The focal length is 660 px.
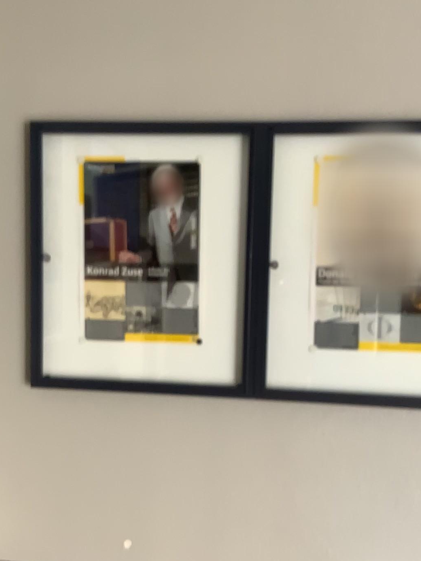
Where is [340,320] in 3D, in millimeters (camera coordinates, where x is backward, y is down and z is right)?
(-2688, 164, 528)

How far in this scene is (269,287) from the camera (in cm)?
267

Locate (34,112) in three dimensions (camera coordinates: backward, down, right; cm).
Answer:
(-284, -71, -74)

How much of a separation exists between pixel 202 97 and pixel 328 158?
1.86 ft

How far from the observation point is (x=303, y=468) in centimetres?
274

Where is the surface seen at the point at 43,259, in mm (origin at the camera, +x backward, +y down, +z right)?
(-2822, -88, -707)

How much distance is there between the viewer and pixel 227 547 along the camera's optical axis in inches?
110

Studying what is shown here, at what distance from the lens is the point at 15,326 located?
9.49 feet

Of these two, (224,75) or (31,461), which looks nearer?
(224,75)

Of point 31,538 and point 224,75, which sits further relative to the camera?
point 31,538

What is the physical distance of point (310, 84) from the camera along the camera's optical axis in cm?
268

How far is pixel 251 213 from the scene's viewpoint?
2.67m

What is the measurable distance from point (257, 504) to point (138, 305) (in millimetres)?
986

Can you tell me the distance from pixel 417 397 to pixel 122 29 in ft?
6.29

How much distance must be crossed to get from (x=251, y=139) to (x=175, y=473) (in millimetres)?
1432

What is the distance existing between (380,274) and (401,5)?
40.8 inches

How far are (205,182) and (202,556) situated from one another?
1596 millimetres

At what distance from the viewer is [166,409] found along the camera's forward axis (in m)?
2.82

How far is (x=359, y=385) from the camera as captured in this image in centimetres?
269

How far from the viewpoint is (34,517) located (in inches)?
115
